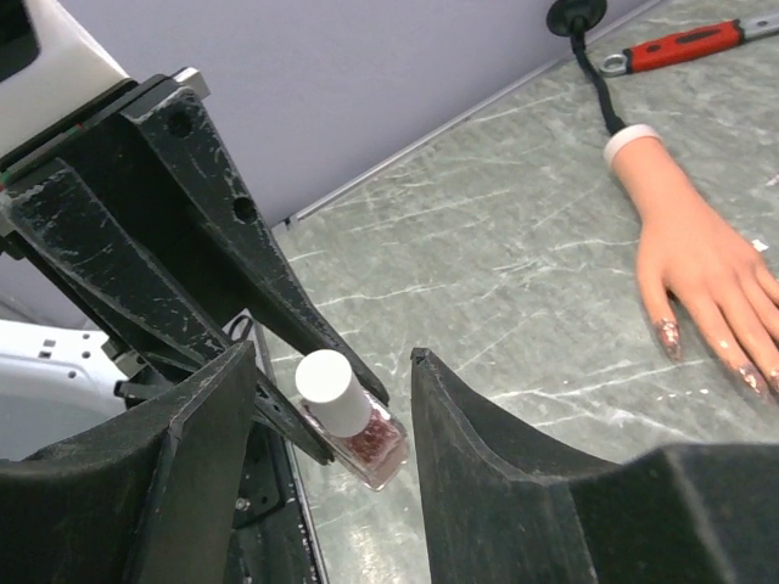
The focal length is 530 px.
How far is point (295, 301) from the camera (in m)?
0.175
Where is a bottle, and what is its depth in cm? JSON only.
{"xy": [347, 414], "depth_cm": 14.9}
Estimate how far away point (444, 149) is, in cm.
64.4
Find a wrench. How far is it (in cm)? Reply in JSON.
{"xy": [688, 45], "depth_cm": 55.2}
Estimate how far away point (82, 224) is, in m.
0.149
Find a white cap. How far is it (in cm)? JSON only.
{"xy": [329, 388], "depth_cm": 14.1}
